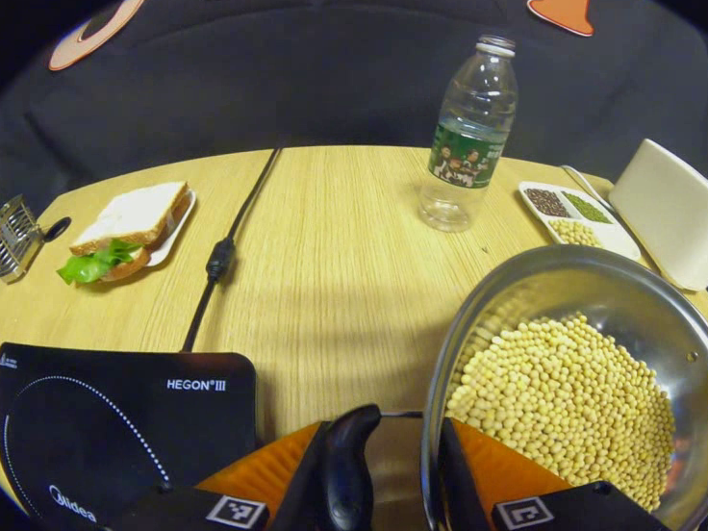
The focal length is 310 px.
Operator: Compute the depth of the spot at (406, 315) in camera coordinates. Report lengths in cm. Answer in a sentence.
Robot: From the viewpoint of this photo, the spot at (406, 315) is 20.9 cm away.
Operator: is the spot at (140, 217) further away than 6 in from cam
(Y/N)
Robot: Y
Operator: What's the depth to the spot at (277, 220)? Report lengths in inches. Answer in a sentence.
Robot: The distance from the camera to the spot at (277, 220) is 11.3 in.
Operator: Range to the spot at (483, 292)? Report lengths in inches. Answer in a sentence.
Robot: From where the picture was taken, the spot at (483, 292) is about 5.4 in away.
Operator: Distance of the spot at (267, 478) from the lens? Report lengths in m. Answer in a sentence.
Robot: The depth of the spot at (267, 478) is 0.077 m.
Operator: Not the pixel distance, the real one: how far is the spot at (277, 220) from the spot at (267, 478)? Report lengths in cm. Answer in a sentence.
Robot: Between the spot at (277, 220) and the spot at (267, 478), the distance is 25.1 cm.
